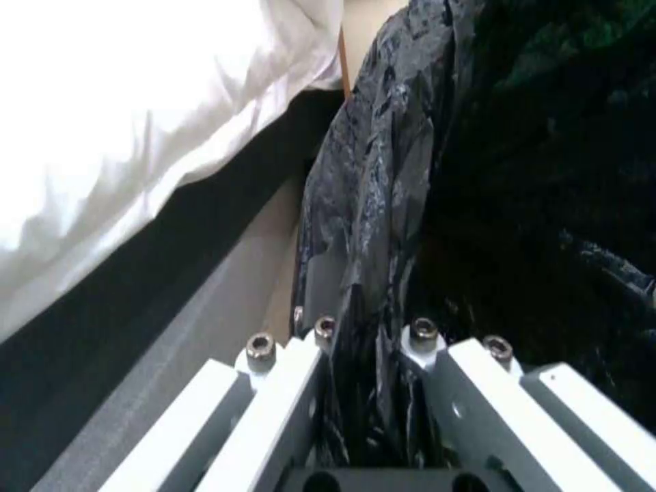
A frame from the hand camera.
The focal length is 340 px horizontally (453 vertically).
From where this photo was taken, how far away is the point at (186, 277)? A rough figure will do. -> Approximately 44 cm.
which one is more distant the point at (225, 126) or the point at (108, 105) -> Looks like the point at (225, 126).
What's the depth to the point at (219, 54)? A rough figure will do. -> 39 cm or so.
